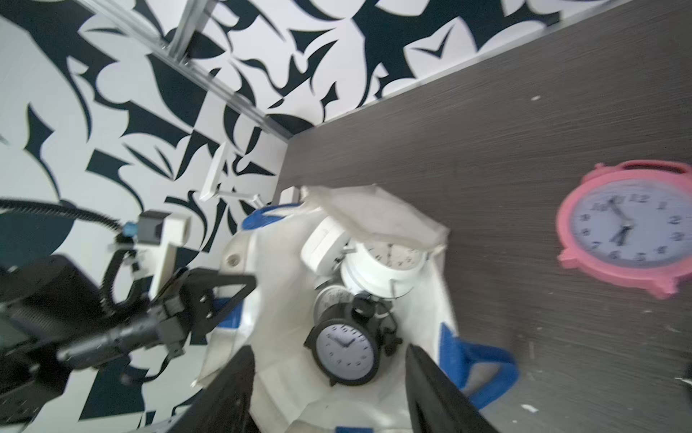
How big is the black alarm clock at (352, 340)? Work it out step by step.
Physical size: about 13.3 cm
Opposite edges: (317, 364), (392, 315)
Apparent size = sqrt((392 - 317)^2 + (364 - 315)^2) = 90 px
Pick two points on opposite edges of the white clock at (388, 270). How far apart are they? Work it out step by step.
Physical size: about 11.8 cm
Opposite edges: (341, 263), (418, 275)
Apparent size = sqrt((418 - 341)^2 + (275 - 263)^2) = 78 px
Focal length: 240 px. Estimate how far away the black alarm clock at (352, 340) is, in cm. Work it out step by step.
Depth = focal length * physical size / apparent size = 240 * 13.3 / 90 = 35.5 cm
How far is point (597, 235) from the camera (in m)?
0.250
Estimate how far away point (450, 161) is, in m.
0.437
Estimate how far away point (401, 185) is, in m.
0.499
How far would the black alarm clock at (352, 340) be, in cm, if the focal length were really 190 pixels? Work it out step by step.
Depth = focal length * physical size / apparent size = 190 * 13.3 / 90 = 28.1 cm
